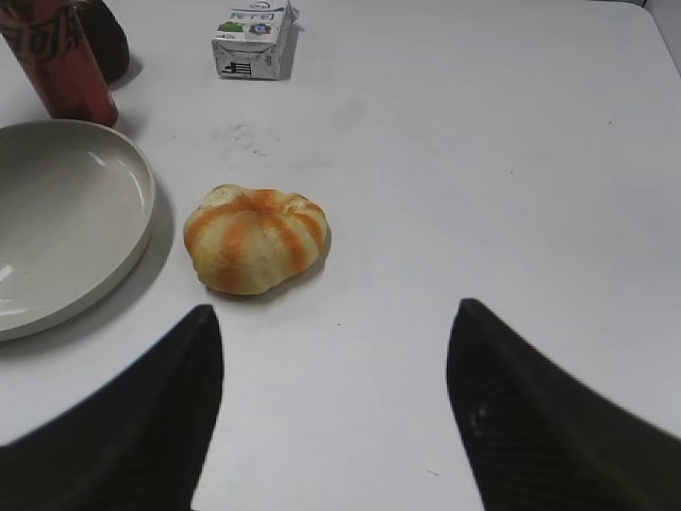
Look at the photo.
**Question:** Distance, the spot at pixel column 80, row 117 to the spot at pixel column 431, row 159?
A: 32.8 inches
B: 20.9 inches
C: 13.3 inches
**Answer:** C: 13.3 inches

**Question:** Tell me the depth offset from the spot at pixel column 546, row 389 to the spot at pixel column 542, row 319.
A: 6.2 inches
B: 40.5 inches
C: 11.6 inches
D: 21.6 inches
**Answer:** C: 11.6 inches

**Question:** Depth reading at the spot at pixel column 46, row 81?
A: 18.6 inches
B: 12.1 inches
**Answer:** A: 18.6 inches

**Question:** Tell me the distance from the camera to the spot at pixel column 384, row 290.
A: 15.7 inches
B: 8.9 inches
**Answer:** A: 15.7 inches

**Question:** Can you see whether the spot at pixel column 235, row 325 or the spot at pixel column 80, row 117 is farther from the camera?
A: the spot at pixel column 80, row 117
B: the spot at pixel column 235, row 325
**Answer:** A: the spot at pixel column 80, row 117

